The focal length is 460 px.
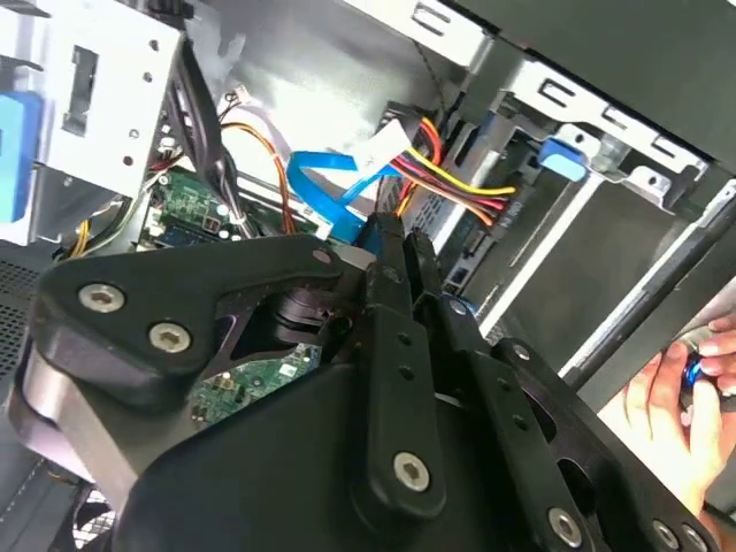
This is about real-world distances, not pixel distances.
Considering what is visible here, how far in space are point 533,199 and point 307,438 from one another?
144 mm

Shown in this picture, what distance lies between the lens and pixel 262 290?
0.10 meters

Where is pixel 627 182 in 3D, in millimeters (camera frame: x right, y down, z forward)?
(102, -36, 176)

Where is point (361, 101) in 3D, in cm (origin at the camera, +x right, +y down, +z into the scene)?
(-0.3, -11.4, 30.3)

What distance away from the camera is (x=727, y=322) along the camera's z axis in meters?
0.39

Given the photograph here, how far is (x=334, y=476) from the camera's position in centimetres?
6.5

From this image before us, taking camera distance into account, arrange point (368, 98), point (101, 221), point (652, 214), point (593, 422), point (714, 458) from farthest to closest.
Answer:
point (714, 458), point (101, 221), point (368, 98), point (652, 214), point (593, 422)

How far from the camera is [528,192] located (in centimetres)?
16.8

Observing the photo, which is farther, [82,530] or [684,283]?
[82,530]

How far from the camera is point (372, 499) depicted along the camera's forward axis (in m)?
0.06

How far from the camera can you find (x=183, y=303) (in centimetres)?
7.7

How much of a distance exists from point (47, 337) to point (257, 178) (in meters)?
0.27

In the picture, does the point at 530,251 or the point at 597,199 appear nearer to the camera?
the point at 530,251

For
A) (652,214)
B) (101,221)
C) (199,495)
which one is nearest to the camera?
(199,495)

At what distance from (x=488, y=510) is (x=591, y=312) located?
167mm

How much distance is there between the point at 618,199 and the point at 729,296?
0.821ft

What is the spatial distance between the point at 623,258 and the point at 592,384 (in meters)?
0.06

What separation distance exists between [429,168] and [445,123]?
8.5 centimetres

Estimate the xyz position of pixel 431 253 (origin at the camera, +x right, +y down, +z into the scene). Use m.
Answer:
(0.022, -0.007, 0.149)

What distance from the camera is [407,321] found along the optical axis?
9.7cm

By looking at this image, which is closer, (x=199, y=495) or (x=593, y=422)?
(x=199, y=495)

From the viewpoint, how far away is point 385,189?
0.29 m

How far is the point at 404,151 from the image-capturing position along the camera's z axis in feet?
0.59
